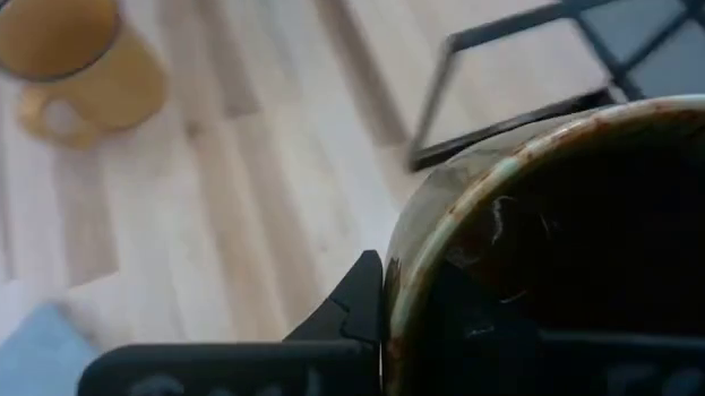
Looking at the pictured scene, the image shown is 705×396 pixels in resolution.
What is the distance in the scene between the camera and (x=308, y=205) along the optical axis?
1.168 ft

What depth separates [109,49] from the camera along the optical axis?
296mm

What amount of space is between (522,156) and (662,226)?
84 millimetres

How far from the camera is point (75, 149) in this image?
0.377m

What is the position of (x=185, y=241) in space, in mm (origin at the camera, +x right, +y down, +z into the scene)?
(-158, 41, 346)

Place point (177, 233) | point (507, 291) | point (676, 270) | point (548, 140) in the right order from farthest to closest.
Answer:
point (177, 233), point (507, 291), point (676, 270), point (548, 140)

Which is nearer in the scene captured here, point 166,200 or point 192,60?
point 166,200

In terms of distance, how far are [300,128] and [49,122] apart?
226 mm

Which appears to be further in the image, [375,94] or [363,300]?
[375,94]

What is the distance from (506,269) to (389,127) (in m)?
0.263

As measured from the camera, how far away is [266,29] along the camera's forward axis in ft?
1.386

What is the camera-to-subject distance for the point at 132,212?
13.99 inches

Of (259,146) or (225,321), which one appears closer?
(225,321)

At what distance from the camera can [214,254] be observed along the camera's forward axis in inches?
13.46

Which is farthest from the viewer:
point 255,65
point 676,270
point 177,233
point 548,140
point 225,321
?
point 255,65

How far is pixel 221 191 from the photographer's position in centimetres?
36.1

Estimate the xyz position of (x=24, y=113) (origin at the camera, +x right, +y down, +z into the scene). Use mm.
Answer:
(-275, -71, 307)

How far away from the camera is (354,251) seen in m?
0.341

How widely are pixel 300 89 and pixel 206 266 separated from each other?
204 mm

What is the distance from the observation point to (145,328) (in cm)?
32.1

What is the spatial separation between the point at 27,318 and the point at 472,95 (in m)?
0.448

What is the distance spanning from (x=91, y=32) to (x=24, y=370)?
29.9cm

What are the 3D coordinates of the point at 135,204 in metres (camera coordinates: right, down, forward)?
(-0.212, 0.006, 0.358)
